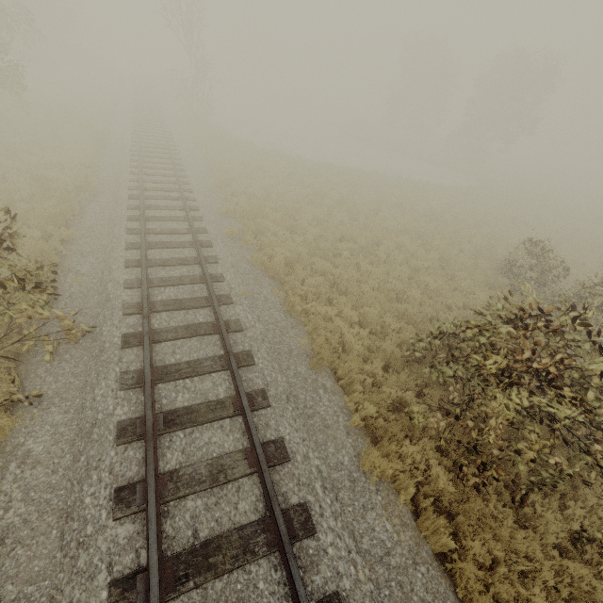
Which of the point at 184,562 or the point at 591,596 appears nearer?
the point at 184,562

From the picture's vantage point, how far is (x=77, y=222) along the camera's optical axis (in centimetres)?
1011

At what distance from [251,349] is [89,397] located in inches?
119

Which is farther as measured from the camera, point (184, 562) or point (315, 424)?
point (315, 424)

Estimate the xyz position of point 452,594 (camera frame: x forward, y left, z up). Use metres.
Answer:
(4.19, -2.10, -4.08)

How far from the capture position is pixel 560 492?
18.9 ft

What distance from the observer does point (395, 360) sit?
7516 millimetres

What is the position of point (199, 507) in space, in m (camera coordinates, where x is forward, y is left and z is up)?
(4.21, 1.43, -2.88)

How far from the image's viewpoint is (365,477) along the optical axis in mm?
5109

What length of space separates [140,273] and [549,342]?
30.3 ft

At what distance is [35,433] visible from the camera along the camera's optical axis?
4719mm

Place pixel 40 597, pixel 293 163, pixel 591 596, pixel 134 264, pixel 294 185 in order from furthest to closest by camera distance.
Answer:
pixel 293 163 > pixel 294 185 > pixel 134 264 > pixel 591 596 > pixel 40 597

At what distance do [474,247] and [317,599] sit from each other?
16.2 m

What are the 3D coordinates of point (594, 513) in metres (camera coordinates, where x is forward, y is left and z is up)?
(5.44, -5.30, -3.83)

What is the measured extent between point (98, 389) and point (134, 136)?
19475 mm

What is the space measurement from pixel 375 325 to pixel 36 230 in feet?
34.3

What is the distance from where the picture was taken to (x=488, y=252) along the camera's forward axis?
14266 millimetres

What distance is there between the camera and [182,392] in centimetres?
557

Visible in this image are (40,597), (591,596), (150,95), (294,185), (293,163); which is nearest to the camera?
(40,597)

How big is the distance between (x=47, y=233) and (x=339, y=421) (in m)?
10.4

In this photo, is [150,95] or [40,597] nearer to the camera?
[40,597]

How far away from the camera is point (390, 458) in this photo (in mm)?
5477
